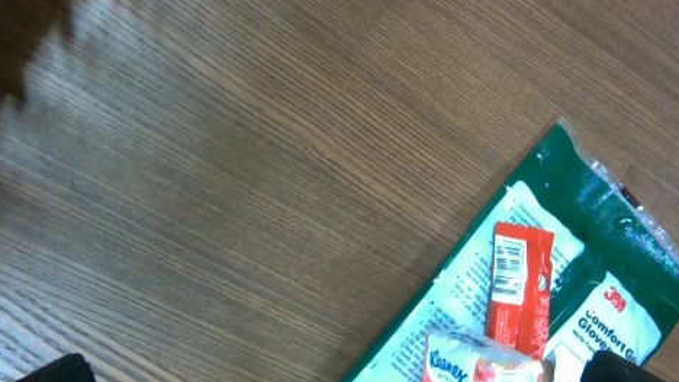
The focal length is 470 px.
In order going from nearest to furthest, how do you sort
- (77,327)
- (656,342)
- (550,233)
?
(77,327) → (550,233) → (656,342)

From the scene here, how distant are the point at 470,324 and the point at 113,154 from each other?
189 millimetres

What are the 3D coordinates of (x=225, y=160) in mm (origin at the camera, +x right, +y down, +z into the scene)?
(-54, -14, 224)

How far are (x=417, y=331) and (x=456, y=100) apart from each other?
0.393ft

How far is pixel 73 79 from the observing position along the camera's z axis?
212 millimetres

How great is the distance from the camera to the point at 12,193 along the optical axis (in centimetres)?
20.6

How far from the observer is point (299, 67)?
0.232 m

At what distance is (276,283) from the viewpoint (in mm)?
227

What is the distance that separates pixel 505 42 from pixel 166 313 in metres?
0.221

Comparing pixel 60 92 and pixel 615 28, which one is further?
pixel 615 28

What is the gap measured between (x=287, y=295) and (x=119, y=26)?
146 millimetres

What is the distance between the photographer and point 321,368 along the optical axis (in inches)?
9.09

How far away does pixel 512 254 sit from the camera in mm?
228

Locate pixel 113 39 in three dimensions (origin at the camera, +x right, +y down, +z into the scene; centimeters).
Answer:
(-10.2, -6.8, 21.5)

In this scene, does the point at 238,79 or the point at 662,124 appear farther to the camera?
the point at 662,124

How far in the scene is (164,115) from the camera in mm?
219

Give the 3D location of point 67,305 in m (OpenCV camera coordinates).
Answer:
(-0.122, 0.052, 0.209)

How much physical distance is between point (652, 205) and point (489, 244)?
0.374 feet

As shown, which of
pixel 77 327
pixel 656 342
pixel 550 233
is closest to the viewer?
pixel 77 327

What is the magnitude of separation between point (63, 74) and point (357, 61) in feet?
0.443

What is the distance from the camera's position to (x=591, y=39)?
0.265m

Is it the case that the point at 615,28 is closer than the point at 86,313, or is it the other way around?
the point at 86,313

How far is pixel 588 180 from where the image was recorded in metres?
0.259
